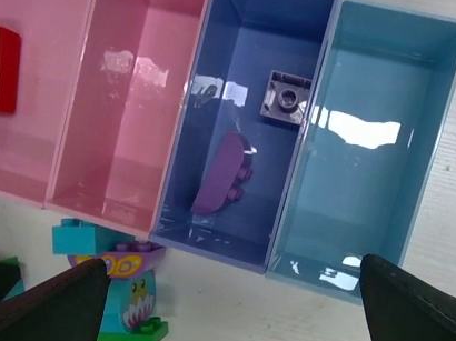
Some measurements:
### In a per-half count of items, which half's total, left or right, does the light blue bin at pixel (393,61) add to?
Right

### Moving sideways, through which edge could the light blue bin at pixel (393,61) leave the frame only after the longer trip: right or left?
Left

